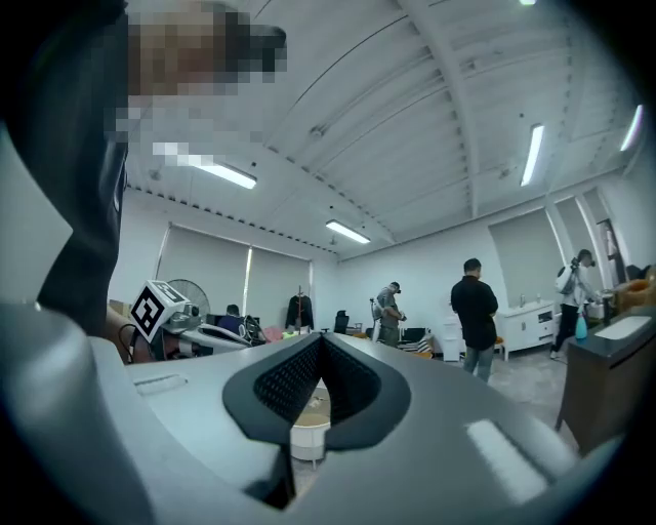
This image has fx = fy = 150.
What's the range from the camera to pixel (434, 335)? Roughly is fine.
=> ~2.66 m
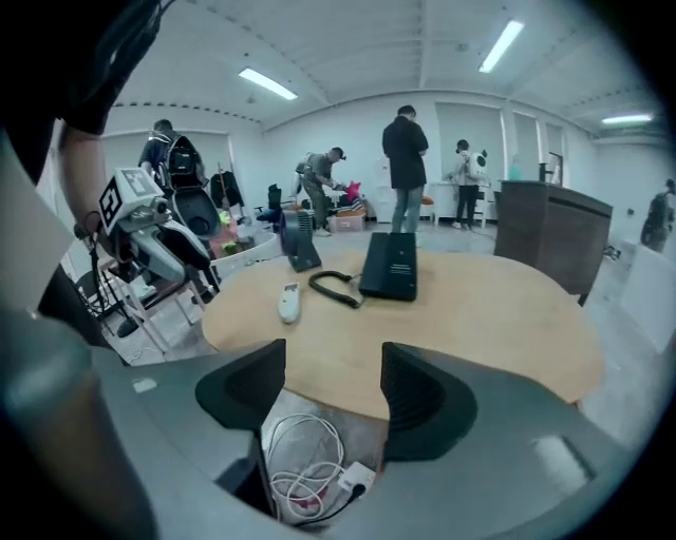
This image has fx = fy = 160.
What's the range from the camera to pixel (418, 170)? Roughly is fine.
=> ~1.32 m
